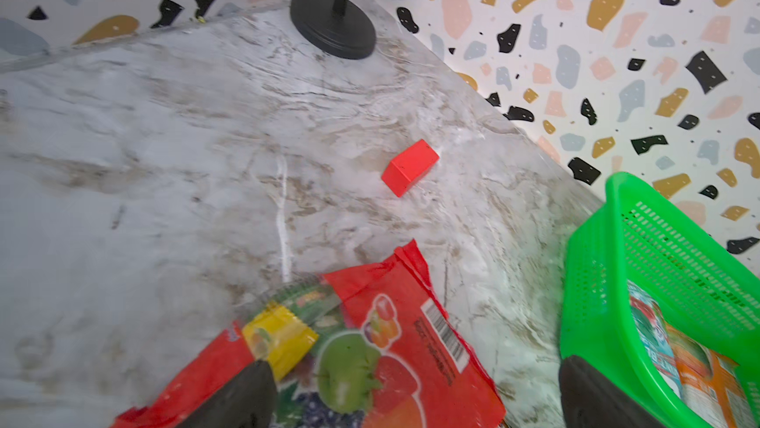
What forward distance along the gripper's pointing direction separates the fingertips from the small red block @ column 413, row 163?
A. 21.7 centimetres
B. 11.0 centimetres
A
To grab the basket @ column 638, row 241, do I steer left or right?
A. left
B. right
B
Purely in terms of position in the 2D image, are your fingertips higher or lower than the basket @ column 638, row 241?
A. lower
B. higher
A
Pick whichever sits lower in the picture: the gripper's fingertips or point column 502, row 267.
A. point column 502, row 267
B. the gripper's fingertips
B
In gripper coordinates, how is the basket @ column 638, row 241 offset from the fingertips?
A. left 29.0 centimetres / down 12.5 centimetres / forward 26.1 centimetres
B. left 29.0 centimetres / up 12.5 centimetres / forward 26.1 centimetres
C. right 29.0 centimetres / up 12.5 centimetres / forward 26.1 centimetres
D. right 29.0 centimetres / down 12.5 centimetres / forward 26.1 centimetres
D
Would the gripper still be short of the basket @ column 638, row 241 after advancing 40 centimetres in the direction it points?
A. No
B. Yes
A
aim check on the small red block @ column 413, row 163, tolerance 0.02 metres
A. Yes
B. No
A
